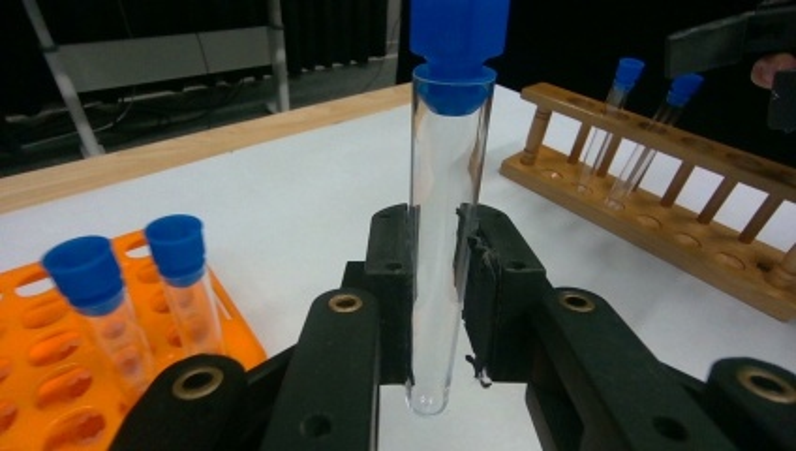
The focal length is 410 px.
<question>Towing the blue cap at (173,232) and the blue-capped test tube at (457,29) away from the lens together, is the blue-capped test tube the trailing one? Return JSON.</question>
<answer>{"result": "yes"}</answer>
<question>Scanning the photo from right to left, which object comes up first: the blue-capped test tube or the blue cap at (173,232)? Return JSON.</question>
<answer>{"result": "the blue-capped test tube"}</answer>
<question>Taking horizontal pixel position as a number rising toward the right, does the blue-capped test tube score lower than the blue cap at (173,232)? Return JSON.</question>
<answer>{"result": "no"}</answer>
<question>If the robot grabbed at the view's centre and missed the wooden peg rack at (718,252), which way should the next attempt move, left or right? Return JSON.</question>
<answer>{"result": "right"}</answer>
<question>Were both items moved onto the same ray from the camera without changing their distances, which would be the occluder, the blue cap at (173,232) or the blue-capped test tube? Return JSON.</question>
<answer>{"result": "the blue-capped test tube"}</answer>
<question>Reading the picture as a north-up map, is the blue cap at (173,232) further south than the blue-capped test tube? Return JSON.</question>
<answer>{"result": "yes"}</answer>
